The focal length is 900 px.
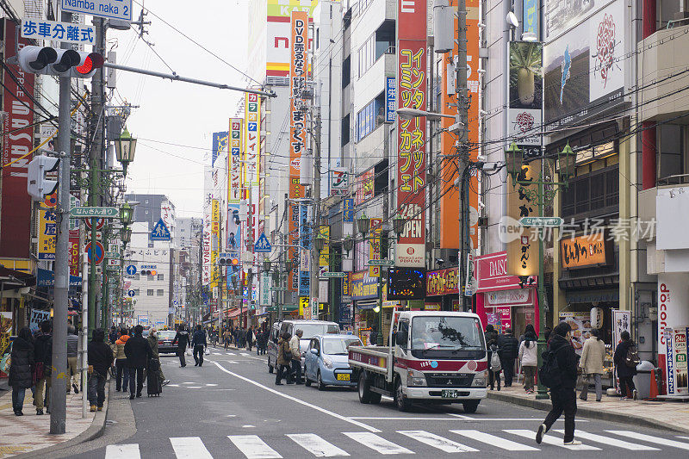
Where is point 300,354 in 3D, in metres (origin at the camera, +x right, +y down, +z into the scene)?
(-1.46, 4.11, 29.81)

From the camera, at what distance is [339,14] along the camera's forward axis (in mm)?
67375

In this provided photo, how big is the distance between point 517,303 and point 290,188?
43.7m

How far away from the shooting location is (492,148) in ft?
114

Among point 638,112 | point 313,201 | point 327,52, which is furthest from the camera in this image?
point 327,52

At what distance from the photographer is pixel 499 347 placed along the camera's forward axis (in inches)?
1061

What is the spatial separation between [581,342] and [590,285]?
1.80 metres

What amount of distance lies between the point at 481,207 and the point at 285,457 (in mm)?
25142

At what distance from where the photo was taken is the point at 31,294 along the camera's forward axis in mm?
38469

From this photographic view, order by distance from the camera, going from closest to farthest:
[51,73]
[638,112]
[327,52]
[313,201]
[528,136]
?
1. [51,73]
2. [638,112]
3. [528,136]
4. [313,201]
5. [327,52]

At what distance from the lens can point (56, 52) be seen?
14.3 meters

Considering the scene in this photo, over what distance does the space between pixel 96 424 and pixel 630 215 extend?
1564 centimetres

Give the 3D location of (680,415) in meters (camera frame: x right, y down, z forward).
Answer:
(6.81, 3.77, 18.33)

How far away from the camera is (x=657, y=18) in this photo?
25172mm

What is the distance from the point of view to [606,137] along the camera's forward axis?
26.6m

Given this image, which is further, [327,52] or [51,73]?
[327,52]

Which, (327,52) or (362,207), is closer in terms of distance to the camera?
(362,207)

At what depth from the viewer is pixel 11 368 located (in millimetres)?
18000

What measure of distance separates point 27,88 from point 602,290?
19998 millimetres

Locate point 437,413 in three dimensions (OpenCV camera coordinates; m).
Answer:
(2.07, 4.08, 20.05)

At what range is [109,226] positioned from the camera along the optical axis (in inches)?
1507

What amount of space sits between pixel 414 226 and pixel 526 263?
12947mm
